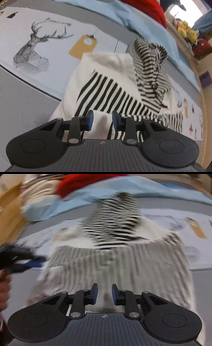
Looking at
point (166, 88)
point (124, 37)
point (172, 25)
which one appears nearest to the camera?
point (166, 88)

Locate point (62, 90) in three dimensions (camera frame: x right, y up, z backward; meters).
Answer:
(-0.093, -0.005, -0.209)

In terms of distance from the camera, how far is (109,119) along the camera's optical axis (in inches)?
8.37

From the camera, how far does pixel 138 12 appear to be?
1.372 feet

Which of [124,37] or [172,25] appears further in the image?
[172,25]

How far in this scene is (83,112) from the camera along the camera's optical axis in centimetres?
19.6

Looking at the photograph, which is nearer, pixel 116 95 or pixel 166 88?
pixel 116 95

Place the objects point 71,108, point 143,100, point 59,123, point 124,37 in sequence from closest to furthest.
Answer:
point 59,123 < point 71,108 < point 143,100 < point 124,37

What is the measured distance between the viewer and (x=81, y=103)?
20.2 cm

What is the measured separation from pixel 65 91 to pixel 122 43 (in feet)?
1.002

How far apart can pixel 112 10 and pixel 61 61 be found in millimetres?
456

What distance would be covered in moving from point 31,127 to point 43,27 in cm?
31.9

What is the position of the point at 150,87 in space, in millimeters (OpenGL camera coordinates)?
(157, 6, -308)

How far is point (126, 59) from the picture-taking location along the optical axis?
280 mm

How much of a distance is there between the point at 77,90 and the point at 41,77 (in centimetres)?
9.6

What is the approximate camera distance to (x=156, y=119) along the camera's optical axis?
0.898ft

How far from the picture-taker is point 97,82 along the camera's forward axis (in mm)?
239

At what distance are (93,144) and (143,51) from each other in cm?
38.5

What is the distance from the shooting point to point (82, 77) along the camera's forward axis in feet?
0.746

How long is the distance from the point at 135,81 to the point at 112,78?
80mm

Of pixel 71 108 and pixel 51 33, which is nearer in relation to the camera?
pixel 71 108

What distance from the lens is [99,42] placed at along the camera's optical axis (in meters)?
0.322

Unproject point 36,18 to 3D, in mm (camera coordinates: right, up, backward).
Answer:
(-276, 293, -255)
